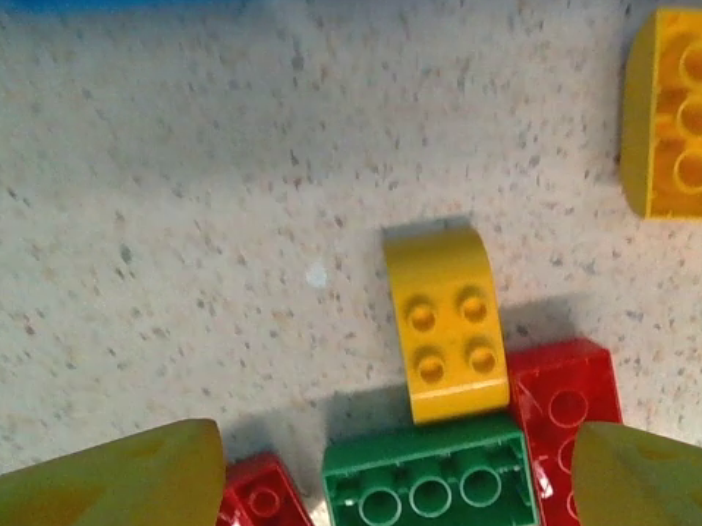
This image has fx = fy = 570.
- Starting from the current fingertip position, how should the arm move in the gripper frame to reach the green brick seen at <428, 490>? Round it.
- 1 centimeter to the right, 8 centimeters down and 6 centimeters forward
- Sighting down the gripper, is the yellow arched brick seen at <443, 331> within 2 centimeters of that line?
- no
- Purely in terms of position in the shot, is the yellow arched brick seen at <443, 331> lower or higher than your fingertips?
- higher
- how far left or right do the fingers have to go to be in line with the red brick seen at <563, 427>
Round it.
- 5 centimeters to the right
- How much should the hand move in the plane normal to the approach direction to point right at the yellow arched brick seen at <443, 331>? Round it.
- 1 centimeter to the right and 3 centimeters down
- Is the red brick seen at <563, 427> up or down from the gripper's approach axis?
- down
